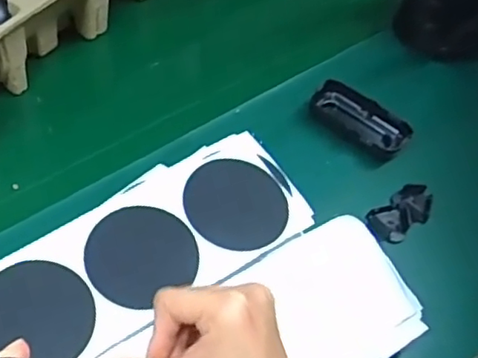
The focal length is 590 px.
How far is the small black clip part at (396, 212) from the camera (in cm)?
59.5
